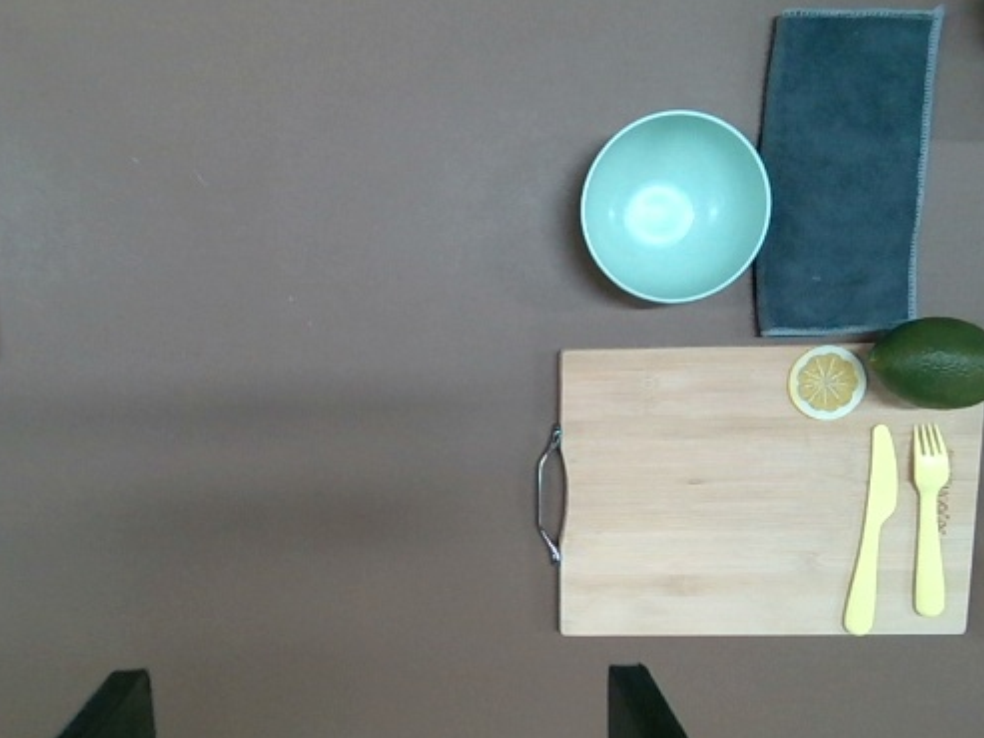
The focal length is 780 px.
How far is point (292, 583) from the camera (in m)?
0.651
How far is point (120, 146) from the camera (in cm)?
60.5
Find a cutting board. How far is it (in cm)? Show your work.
Location: (715, 503)
Opposite edges: (565, 489), (977, 489)
Apparent size = 977 - 565 = 412 px
True size ≈ 32.6 cm
Distance = focal length * true size / apparent size = 780 * 32.6 / 412 = 61.7 cm
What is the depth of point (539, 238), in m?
0.601
